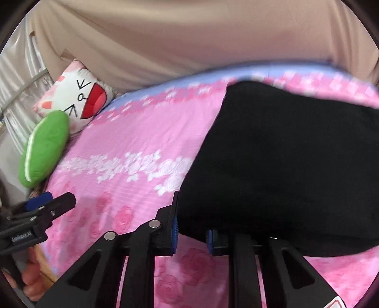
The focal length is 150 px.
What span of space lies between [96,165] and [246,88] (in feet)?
1.041

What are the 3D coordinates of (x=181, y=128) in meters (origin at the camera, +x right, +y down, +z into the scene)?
(-0.016, -0.054, 0.249)

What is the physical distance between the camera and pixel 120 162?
0.239m

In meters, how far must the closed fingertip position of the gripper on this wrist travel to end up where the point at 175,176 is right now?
0.054

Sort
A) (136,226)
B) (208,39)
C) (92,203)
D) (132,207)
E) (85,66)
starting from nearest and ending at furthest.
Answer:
1. (136,226)
2. (132,207)
3. (92,203)
4. (208,39)
5. (85,66)

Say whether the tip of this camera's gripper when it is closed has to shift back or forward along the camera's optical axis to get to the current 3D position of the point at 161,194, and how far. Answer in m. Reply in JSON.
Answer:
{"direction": "forward", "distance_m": 0.036}

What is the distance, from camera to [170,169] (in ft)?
0.619

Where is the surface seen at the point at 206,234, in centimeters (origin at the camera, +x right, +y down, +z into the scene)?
(1.0, 4.5, 7.8)

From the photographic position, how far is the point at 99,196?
19.6cm

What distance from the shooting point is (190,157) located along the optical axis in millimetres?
192

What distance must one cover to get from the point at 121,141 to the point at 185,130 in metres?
0.152

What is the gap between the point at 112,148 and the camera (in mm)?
288

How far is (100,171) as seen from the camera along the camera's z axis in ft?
0.800

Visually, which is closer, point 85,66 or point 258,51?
point 258,51

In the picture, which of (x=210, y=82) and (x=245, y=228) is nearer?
(x=245, y=228)

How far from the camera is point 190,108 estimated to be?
29.1 centimetres

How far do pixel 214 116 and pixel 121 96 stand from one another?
0.606 m

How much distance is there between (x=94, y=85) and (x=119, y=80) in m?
0.148

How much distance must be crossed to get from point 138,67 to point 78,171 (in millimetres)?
425

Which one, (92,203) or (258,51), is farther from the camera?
(258,51)

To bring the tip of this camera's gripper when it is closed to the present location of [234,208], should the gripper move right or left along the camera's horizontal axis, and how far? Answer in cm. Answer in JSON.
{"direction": "right", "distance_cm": 2.4}

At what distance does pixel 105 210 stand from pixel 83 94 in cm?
63.4

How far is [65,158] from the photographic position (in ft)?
1.290

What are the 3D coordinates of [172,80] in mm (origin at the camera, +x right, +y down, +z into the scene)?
(-70, -301, 505)

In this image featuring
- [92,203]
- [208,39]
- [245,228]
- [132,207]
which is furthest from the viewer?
[208,39]

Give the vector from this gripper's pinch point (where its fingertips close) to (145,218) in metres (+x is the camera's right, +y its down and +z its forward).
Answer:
(-0.051, 0.029, 0.018)

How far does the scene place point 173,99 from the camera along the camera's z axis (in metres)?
0.362
